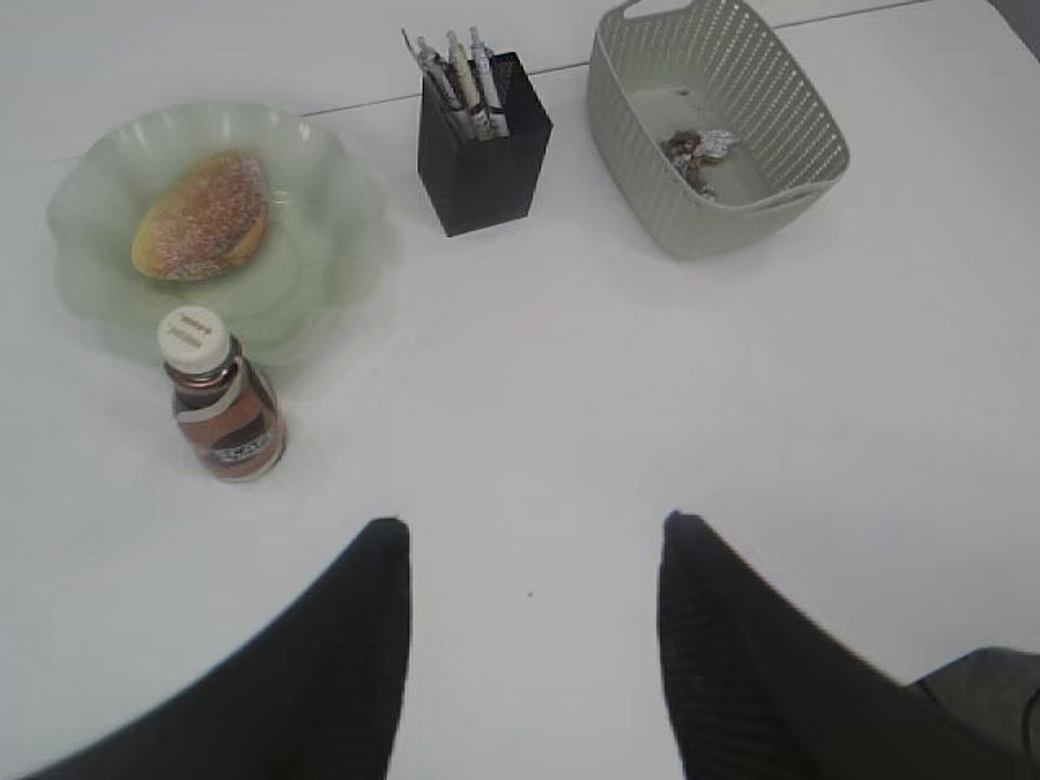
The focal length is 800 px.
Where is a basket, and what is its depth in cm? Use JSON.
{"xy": [702, 65], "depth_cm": 72.0}
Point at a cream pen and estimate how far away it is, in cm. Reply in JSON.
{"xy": [493, 101], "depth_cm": 57.8}
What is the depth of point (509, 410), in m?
0.58
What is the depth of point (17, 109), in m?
0.62
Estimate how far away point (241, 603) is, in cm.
49.5
